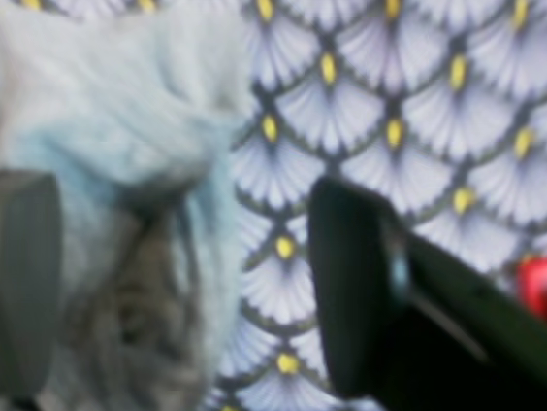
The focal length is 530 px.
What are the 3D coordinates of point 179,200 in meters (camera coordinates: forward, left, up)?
(0.171, 0.031, 0.002)

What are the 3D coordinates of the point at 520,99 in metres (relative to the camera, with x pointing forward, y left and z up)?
(0.190, -0.078, 0.033)

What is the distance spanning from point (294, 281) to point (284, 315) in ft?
0.04

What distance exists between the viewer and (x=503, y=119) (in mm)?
190

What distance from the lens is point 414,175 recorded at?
18.8 centimetres

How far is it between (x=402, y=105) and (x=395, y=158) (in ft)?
0.06

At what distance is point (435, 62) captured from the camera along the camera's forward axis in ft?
0.61

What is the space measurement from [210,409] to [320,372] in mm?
41

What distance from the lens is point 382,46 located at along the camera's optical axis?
18.6 cm

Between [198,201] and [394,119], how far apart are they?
0.07 meters

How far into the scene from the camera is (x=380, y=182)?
0.616 ft

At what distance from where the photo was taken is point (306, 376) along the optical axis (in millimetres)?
187

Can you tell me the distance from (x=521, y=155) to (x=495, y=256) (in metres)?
0.03

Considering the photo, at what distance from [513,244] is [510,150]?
0.102ft

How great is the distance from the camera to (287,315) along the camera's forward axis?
0.613 ft

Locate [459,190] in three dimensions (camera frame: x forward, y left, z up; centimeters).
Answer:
(19.0, -6.0, 0.4)

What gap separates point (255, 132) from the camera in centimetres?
18.5

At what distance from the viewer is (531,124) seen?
0.625 ft
